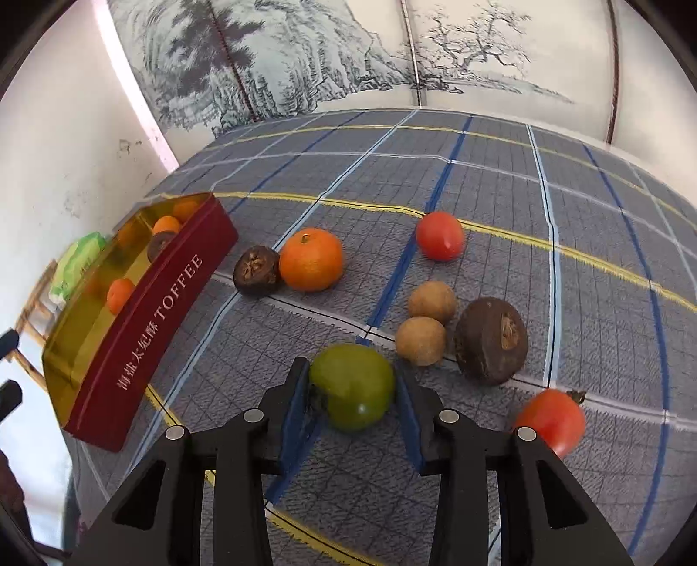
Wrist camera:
How about the green tomato located at (356, 380), does it exceed 7 cm across? Return a boolean. -> False
